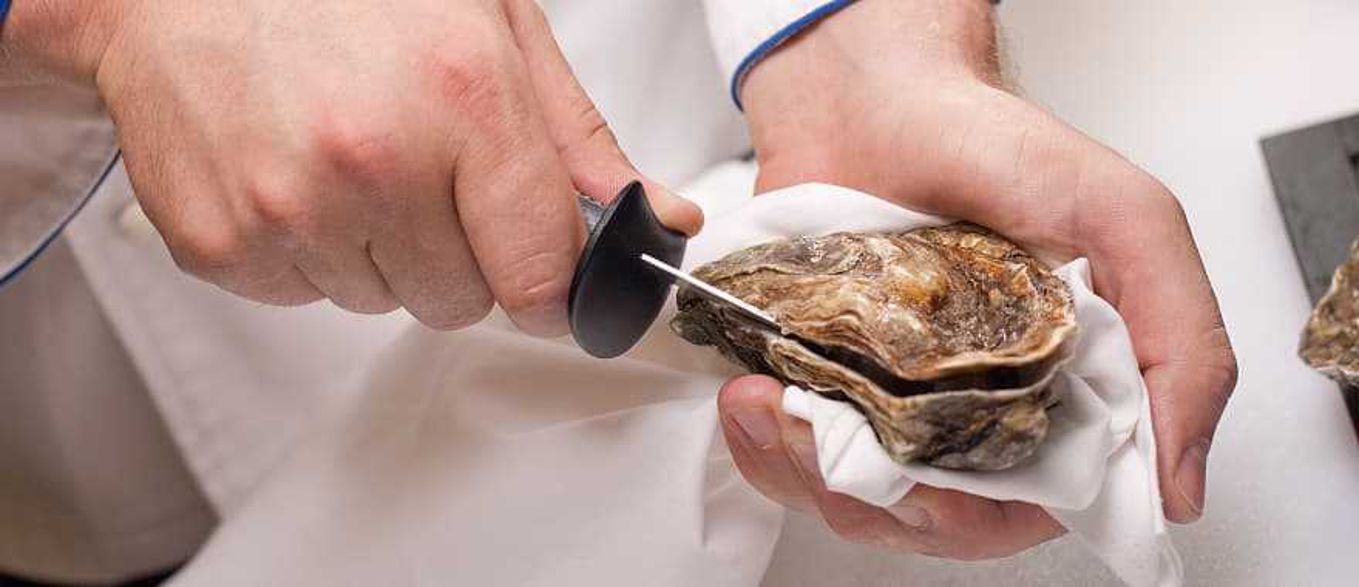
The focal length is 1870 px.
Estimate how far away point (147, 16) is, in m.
0.492
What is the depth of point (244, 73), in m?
0.477
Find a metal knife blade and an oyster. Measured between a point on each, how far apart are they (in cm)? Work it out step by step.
Metal knife blade: pixel (714, 294), depth: about 49.7 cm
Oyster: pixel (902, 335), depth: about 47.0 cm
Difference across the image: about 4.8 cm
Depth difference = 49.7 - 47.0 = 2.7 cm
Distance = sqrt(difference across the image^2 + depth difference^2) = sqrt(4.8^2 + 2.7^2) = 5.5 cm
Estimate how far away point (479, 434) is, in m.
0.577
